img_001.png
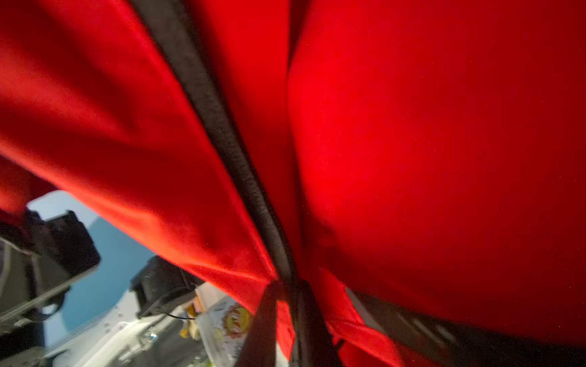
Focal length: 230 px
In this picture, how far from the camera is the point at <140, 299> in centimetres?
38.1 cm
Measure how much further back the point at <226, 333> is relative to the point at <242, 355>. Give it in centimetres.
22.2 cm
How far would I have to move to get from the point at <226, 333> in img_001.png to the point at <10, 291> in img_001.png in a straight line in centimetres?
19.8 cm
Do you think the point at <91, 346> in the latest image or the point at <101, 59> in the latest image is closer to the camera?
The point at <101, 59> in the latest image
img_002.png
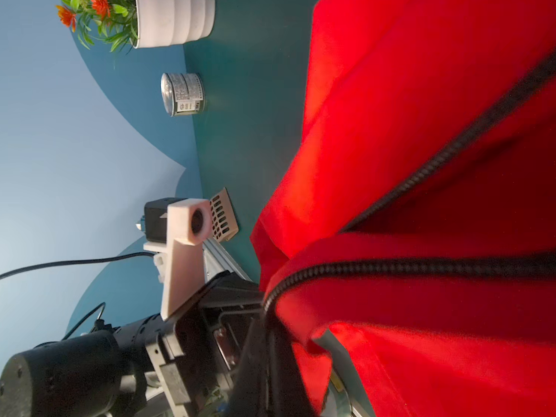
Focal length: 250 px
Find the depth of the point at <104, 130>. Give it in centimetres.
51.2 cm
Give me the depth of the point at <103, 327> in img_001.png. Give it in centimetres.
38.9 cm
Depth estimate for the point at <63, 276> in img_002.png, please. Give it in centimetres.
56.2 cm
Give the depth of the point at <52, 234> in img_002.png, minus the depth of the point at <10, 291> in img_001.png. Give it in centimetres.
36.3 cm
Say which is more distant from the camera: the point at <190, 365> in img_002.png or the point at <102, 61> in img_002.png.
The point at <102, 61> in img_002.png
